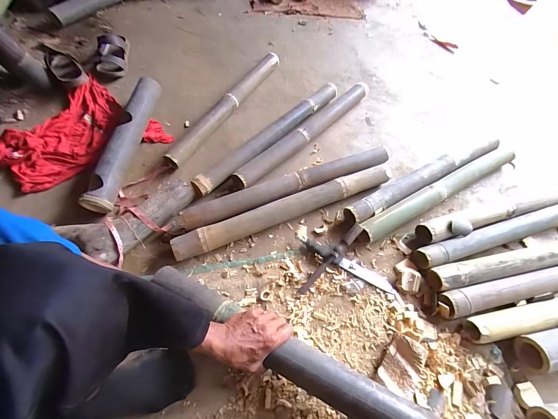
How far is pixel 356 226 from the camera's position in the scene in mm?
694

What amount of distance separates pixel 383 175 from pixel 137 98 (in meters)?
0.817

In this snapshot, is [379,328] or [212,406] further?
[379,328]

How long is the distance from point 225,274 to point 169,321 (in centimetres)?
35.1

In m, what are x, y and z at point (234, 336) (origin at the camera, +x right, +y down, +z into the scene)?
(-0.080, 0.229, 0.483)

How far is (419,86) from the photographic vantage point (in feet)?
3.442

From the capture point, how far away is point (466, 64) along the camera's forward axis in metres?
1.098

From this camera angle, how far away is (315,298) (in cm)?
65.2

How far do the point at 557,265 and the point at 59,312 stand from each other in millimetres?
996

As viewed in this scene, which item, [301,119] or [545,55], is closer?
[301,119]

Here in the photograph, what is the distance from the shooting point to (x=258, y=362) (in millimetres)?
490

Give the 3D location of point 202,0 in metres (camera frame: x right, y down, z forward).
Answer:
(-0.392, -1.073, 1.371)

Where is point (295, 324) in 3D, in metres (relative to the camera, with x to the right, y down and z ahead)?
(0.038, 0.266, 0.618)

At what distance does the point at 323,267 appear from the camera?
685mm

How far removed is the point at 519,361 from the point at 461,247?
0.868 ft

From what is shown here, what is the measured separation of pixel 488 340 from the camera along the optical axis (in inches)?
22.95

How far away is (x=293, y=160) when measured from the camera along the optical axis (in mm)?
873

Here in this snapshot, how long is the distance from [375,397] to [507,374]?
361 millimetres

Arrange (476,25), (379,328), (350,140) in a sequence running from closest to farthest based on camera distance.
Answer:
(379,328)
(350,140)
(476,25)

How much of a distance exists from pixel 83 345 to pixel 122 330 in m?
0.040

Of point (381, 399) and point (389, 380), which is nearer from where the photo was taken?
point (381, 399)

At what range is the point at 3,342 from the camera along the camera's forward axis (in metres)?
0.169

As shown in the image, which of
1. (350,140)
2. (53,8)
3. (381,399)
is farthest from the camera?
(53,8)
